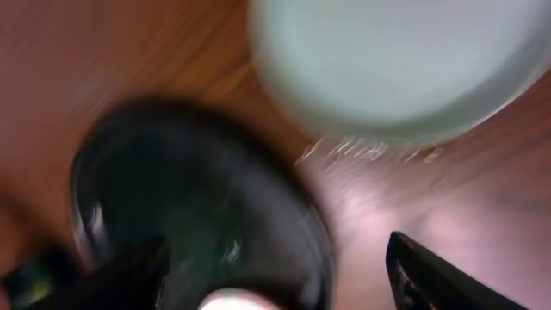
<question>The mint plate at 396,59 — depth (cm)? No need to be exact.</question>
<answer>21</answer>
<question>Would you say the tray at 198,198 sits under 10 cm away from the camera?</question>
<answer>nope</answer>
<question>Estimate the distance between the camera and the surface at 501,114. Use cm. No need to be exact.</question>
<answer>20</answer>
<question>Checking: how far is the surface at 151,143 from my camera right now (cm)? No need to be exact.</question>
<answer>31</answer>
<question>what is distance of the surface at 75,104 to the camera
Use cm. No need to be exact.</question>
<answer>34</answer>
